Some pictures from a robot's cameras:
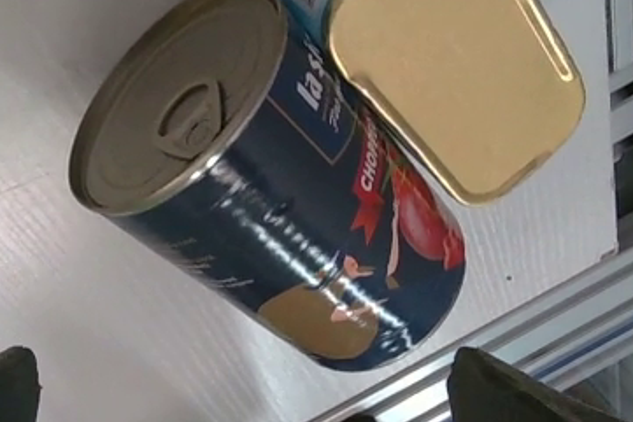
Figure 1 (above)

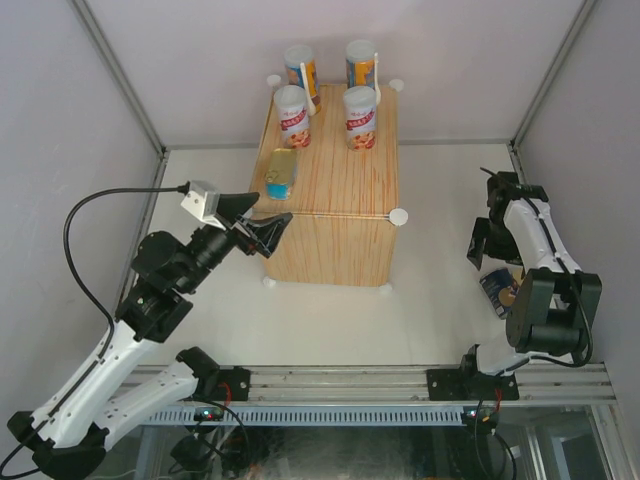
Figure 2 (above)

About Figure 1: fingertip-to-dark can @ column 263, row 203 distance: 4.1 cm
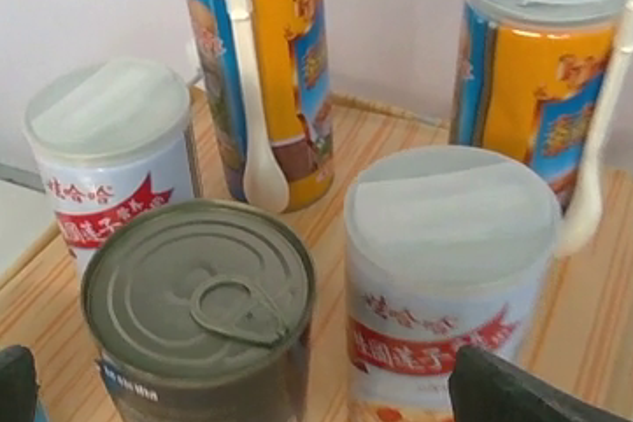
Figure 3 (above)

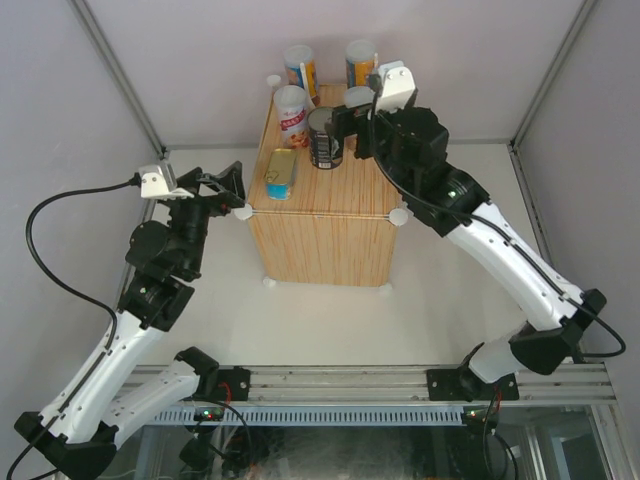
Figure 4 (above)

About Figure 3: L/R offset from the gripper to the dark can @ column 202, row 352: Left by 1.2 cm
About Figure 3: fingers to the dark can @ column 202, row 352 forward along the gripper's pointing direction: 3.0 cm
